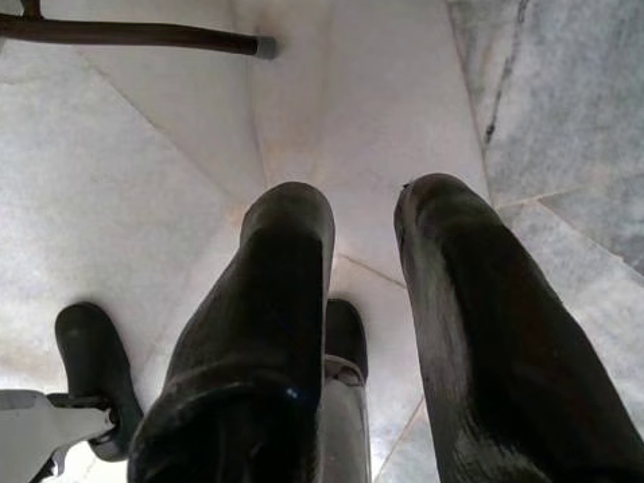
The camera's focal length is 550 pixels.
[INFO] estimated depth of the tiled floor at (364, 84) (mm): 656
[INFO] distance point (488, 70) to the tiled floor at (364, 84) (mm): 147
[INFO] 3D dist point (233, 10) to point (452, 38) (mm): 261
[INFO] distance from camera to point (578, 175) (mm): 644
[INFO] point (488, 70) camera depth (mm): 648
